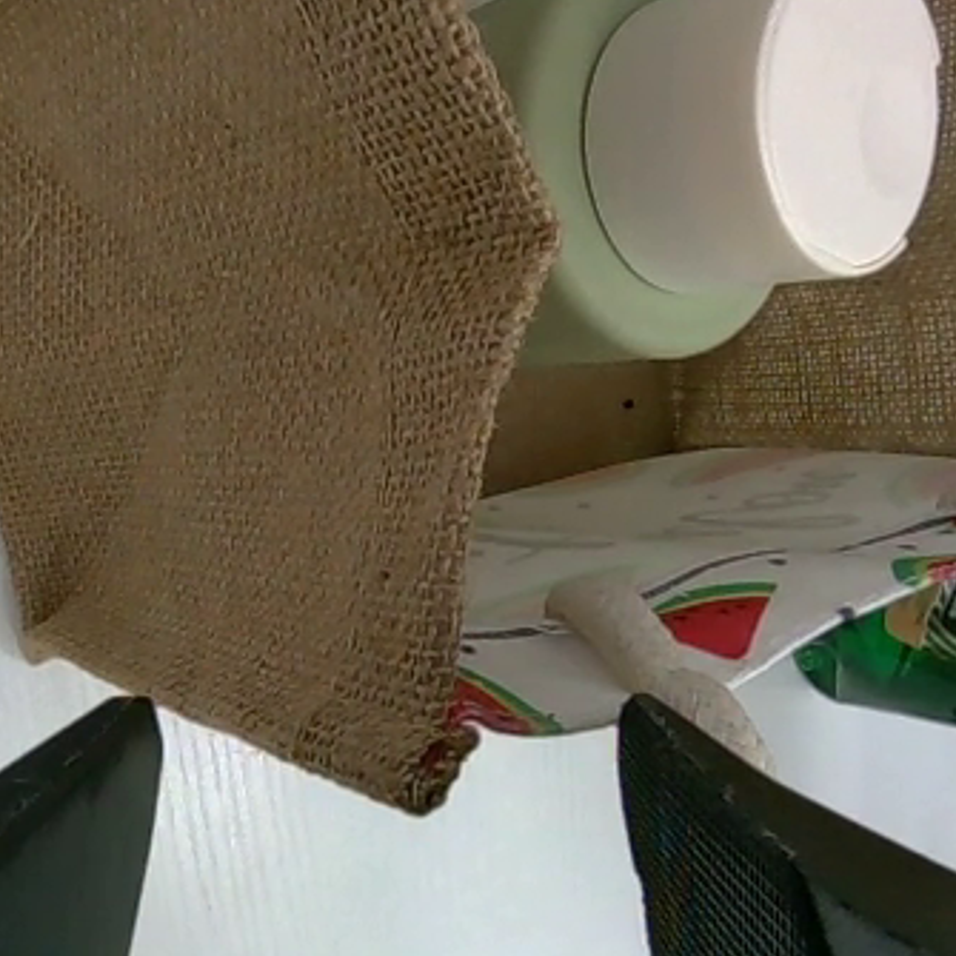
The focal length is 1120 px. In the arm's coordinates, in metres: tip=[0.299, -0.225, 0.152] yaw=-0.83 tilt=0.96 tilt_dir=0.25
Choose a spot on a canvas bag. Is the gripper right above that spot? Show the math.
Canvas bag: pixel (246, 224)
Where the gripper would land: (60, 632)
Offset right in the picture ≈ -0.005 m (as if seen from straight overhead; perspective puts the point's pixel right of the landing spot)
Offset up in the picture ≈ 0.071 m
Picture right, in the arm's axes = (cos(yaw), sin(yaw)) = (cos(-0.83), sin(-0.83)) = (0.675, -0.738)
Picture up, in the arm's axes = (-sin(yaw), cos(yaw)) = (0.738, 0.675)
Move = offset right × picture right + offset up × picture up = -0.005 × (0.675, -0.738) + 0.071 × (0.738, 0.675) = (0.049, 0.052) m
Goal = tip + move = (0.299, -0.225) + (0.049, 0.052) = (0.348, -0.173) m
Length of the move = √(0.049² + 0.052²) = 0.071 m
Lined up (within 0.02 m)? 0.071 ≥ 0.02, so no
